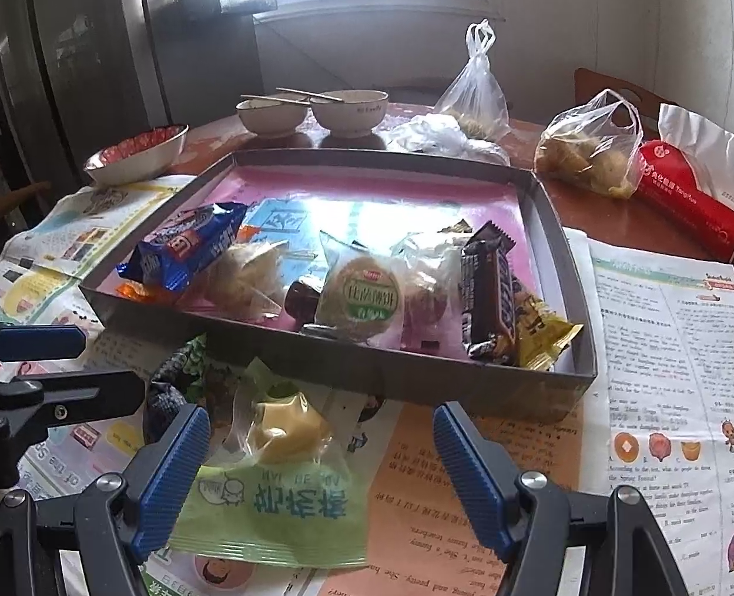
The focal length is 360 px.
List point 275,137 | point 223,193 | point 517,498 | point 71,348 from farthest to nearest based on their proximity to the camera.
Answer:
point 275,137
point 223,193
point 71,348
point 517,498

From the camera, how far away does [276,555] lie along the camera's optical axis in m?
0.11

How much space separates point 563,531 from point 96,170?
0.55 m

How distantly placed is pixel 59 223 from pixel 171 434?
18.63 inches

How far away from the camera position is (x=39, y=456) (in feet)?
0.43

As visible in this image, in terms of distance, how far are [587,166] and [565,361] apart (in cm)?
30.7

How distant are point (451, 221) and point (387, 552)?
0.23 meters

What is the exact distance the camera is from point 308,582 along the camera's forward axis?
0.11 metres

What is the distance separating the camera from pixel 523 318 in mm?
172

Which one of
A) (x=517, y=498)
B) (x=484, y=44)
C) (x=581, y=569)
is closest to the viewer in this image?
(x=517, y=498)

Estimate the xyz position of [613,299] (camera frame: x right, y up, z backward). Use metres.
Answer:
(0.189, 0.001, -0.228)

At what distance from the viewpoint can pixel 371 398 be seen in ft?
0.58

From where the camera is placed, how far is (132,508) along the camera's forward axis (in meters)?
0.06

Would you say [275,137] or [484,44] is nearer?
[484,44]

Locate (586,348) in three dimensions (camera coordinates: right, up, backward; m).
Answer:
(0.107, -0.023, -0.150)

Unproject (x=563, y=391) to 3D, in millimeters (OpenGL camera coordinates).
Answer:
(89, -40, -140)

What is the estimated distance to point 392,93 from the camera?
1.17m

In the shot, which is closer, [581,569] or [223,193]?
[581,569]

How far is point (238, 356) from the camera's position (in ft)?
0.59

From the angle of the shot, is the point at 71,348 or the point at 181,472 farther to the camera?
the point at 71,348

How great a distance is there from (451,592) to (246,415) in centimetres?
11.5

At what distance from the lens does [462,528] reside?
126 millimetres

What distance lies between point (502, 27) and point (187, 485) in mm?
1400
